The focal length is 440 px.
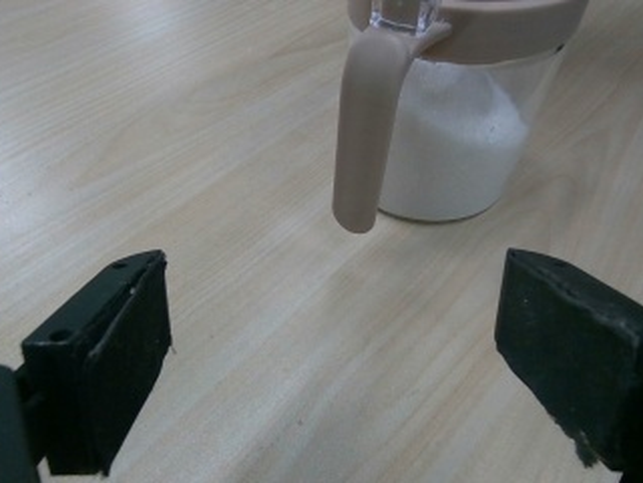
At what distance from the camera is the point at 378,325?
0.17 m

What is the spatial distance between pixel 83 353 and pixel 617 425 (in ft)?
0.27

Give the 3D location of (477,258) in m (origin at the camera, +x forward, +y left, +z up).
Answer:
(0.187, -0.065, -0.007)

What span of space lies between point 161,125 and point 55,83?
99mm

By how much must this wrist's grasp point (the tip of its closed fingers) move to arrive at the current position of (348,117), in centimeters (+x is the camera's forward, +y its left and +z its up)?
(2.2, -0.4, 4.5)

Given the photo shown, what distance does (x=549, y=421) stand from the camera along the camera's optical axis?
143 millimetres

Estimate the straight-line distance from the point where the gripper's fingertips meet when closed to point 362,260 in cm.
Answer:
7.4

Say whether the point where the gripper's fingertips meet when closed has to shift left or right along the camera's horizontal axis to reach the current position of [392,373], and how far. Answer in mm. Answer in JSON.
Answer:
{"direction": "right", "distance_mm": 20}

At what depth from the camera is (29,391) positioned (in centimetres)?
6.0

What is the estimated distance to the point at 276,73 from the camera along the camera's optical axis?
11.39 inches

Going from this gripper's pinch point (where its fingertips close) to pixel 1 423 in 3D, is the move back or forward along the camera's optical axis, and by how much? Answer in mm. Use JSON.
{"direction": "back", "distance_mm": 63}

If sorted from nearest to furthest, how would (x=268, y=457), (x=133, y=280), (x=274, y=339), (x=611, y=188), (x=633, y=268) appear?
(x=133, y=280), (x=268, y=457), (x=274, y=339), (x=633, y=268), (x=611, y=188)

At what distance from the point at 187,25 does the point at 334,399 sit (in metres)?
0.32

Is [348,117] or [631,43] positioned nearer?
[348,117]

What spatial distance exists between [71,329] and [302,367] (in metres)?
0.10

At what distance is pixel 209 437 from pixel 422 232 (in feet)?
0.39

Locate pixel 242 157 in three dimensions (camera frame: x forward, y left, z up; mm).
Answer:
(229, 42, 44)

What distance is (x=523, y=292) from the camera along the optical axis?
0.298 ft

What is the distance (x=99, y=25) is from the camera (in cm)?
34.0

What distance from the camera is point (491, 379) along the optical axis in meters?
0.15

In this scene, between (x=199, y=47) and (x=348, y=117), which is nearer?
(x=348, y=117)

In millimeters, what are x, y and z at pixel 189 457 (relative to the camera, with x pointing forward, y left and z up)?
(131, 41, -66)

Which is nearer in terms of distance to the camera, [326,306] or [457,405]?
[457,405]

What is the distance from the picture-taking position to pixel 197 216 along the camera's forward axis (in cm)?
20.0

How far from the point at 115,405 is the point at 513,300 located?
0.262 ft

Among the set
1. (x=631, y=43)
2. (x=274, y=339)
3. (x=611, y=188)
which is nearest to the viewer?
(x=274, y=339)

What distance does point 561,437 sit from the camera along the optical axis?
0.14 meters
